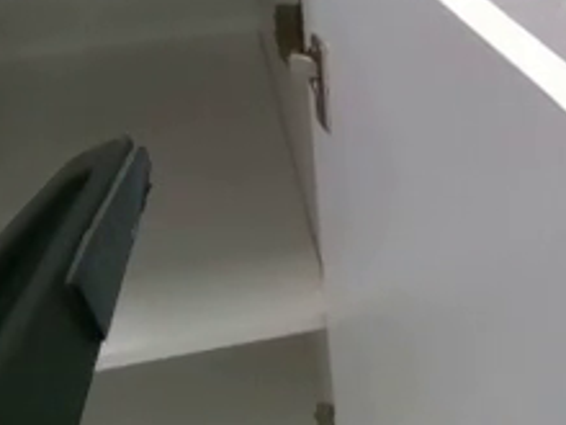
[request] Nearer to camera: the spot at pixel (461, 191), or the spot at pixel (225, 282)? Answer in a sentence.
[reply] Between the spot at pixel (461, 191) and the spot at pixel (225, 282), the one closer to the camera is the spot at pixel (461, 191).
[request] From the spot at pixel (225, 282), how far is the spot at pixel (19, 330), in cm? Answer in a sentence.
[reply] A straight line from the spot at pixel (225, 282) to the spot at pixel (19, 330) would be 59.1 centimeters long.
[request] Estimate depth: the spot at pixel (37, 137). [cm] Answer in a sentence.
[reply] The estimated depth of the spot at pixel (37, 137) from the camera is 82.2 centimeters.
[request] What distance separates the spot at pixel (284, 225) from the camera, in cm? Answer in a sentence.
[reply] Looking through the camera, the spot at pixel (284, 225) is about 71.4 centimeters away.
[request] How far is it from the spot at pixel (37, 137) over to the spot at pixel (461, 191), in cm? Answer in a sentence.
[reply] The distance of the spot at pixel (37, 137) from the spot at pixel (461, 191) is about 56.8 centimeters.
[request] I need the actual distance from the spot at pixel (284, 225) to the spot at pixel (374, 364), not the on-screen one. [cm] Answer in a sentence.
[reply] The straight-line distance between the spot at pixel (284, 225) and the spot at pixel (374, 364) is 18.1 centimeters.
